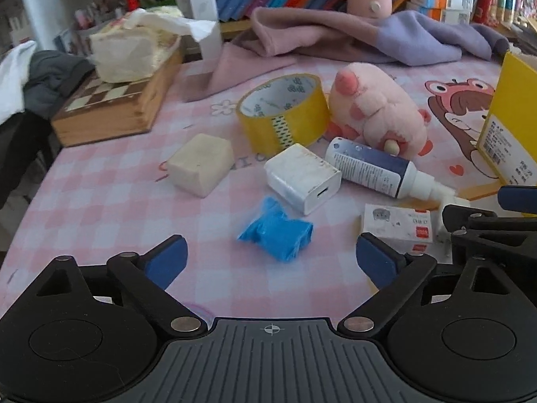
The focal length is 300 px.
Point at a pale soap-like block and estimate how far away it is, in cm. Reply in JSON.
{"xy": [201, 164], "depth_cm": 25.1}
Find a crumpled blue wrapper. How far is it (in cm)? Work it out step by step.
Location: (277, 234)
Edge pixels: (256, 218), (301, 249)
Span in the image = sqrt((301 - 256)^2 + (249 - 218)^2) = 55 px
Real span: about 4.0 cm
Distance from the camera = focal length * real span / span in the image = 300 * 4.0 / 55 = 21.8 cm
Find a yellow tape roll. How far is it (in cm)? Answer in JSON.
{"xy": [284, 113], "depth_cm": 25.5}
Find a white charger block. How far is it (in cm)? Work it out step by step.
Location: (304, 178)
Edge pixels: (275, 155), (328, 199)
Span in the image = sqrt((328 - 275)^2 + (199 - 155)^2) = 69 px
Real span: about 5.8 cm
Distance from the camera = focal length * real span / span in the image = 300 * 5.8 / 69 = 25.2 cm
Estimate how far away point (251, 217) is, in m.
0.241
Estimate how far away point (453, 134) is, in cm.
29.9
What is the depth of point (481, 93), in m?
0.366
